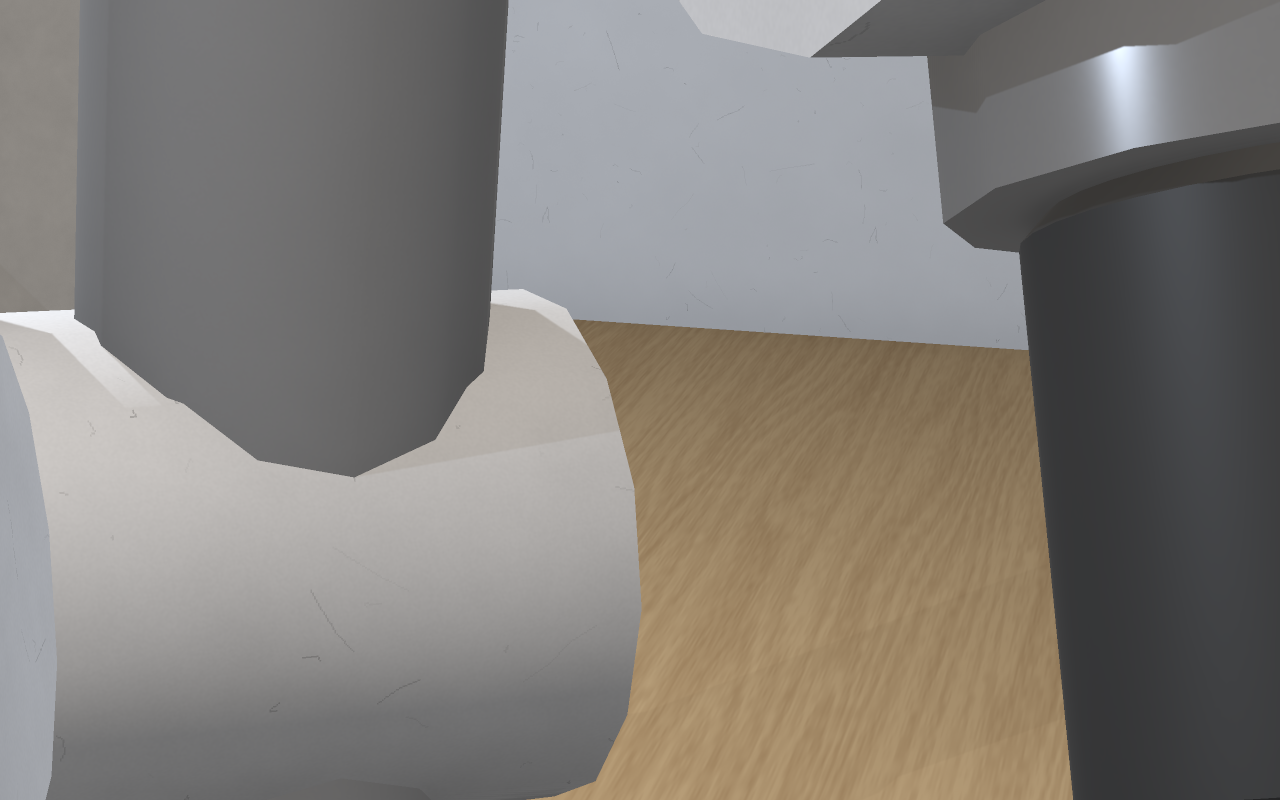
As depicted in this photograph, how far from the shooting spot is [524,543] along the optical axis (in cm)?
61.2

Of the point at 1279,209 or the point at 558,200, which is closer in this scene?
the point at 1279,209

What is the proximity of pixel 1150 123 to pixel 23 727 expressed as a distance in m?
0.37

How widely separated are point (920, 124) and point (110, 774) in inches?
47.91

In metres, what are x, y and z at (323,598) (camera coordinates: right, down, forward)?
(-0.061, 0.038, 0.595)

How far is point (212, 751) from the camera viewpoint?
59.6 cm

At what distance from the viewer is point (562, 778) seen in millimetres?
644

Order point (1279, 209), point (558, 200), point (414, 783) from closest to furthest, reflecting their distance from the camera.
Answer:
point (1279, 209) → point (414, 783) → point (558, 200)

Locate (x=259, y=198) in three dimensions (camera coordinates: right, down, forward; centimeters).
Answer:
(-7.1, -3.8, 58.1)

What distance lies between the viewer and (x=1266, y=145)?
0.28 meters

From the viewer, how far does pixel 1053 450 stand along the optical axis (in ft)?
1.00

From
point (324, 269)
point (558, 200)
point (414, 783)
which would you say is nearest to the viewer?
point (324, 269)

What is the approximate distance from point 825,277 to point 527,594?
1185 millimetres

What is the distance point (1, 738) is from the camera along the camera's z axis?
623 millimetres

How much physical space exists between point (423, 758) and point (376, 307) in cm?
9.4

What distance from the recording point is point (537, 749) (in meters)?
0.63

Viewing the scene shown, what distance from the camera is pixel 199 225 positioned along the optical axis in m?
0.58

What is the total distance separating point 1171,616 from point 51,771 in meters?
0.34

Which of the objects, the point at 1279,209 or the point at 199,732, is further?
the point at 199,732

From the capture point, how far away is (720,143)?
1.78 meters

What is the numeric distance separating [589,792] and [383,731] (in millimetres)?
415

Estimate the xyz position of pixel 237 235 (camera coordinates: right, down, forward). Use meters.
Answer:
(-0.076, -0.031, 0.584)

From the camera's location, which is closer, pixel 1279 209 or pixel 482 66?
pixel 1279 209
